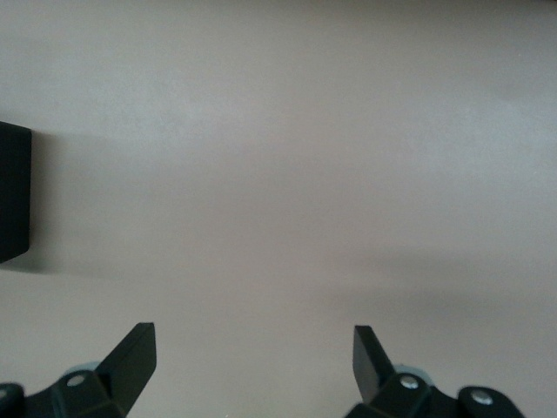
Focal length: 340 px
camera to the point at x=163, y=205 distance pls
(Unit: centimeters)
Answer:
58.1
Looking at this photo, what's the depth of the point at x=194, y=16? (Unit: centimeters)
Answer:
54.1
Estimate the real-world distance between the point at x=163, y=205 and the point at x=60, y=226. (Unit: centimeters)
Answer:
19.0
